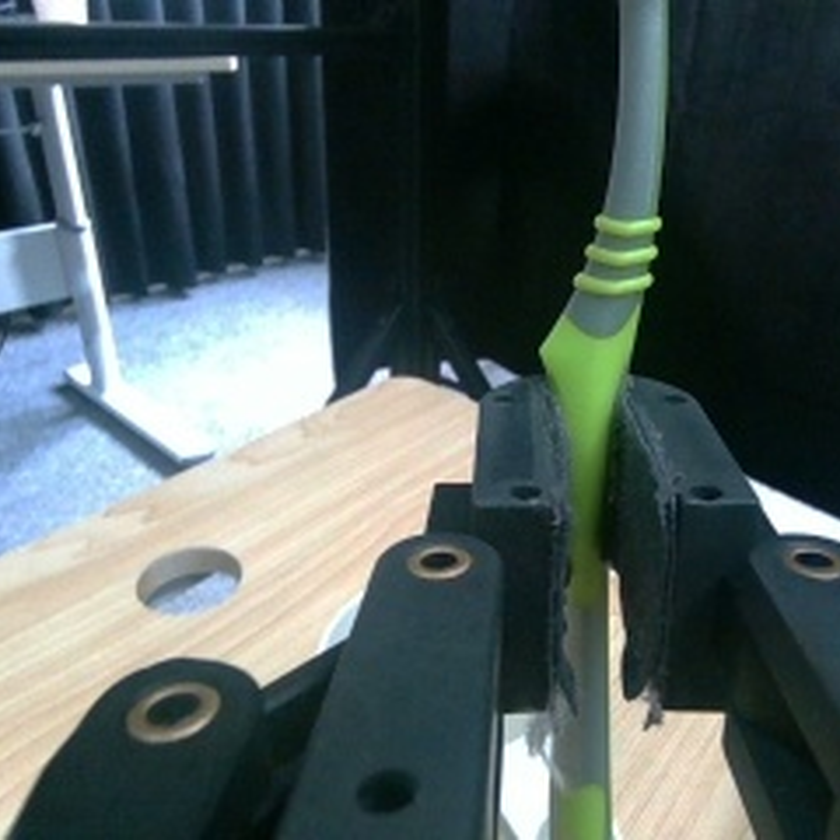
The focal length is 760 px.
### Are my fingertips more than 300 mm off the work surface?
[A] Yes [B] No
[B]

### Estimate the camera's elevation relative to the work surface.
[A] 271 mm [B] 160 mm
[A]

